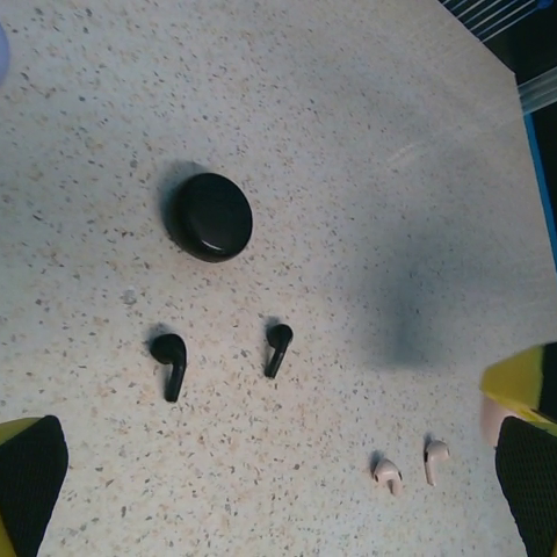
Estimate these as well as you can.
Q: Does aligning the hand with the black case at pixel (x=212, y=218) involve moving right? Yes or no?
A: no
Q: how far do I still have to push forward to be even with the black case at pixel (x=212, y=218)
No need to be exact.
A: about 6 in
